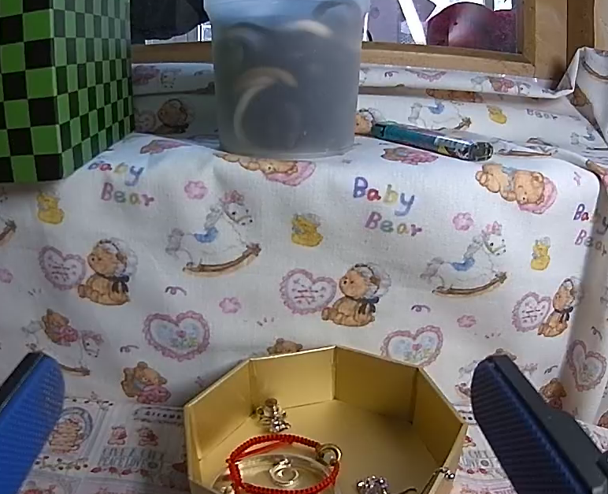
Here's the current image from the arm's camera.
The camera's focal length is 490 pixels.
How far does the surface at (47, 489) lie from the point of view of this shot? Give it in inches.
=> The depth is 7.6 inches.
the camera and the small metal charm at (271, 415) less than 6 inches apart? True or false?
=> False.
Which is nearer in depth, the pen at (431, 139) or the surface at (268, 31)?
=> The surface at (268, 31) is closer to the camera.
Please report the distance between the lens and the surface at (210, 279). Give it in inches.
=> Approximately 9.7 inches.
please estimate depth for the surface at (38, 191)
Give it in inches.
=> 8.6 inches or so.
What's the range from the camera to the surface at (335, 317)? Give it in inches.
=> 10.2 inches, roughly.
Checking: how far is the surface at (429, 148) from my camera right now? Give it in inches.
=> Somewhere near 10.4 inches.
